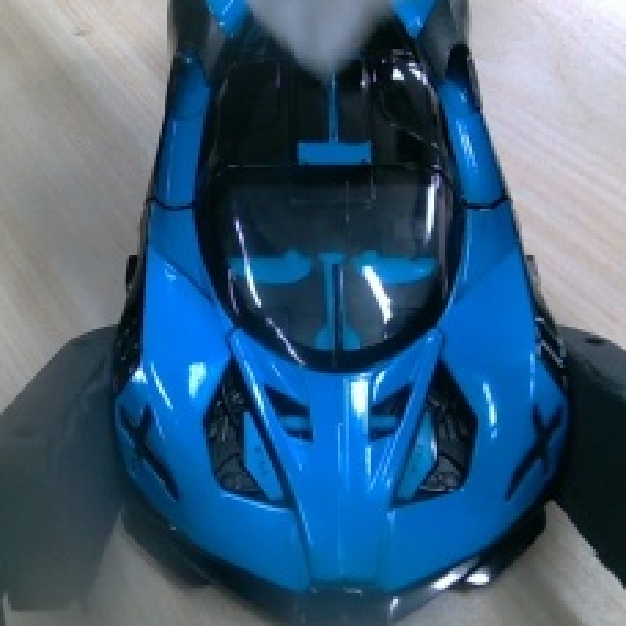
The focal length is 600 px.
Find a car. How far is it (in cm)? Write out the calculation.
Pixel: (339, 374)
Opposite edges: (339, 67), (339, 621)
Apparent size = 621 − 67 = 554 px
Actual size ≈ 8.6 cm
Distance = focal length × actual size / apparent size = 600 × 8.6 / 554 = 9.3 cm
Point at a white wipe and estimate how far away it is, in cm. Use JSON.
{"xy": [322, 28], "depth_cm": 9.6}
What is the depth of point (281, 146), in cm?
9.8
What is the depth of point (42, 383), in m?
0.073
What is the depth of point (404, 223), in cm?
9.5
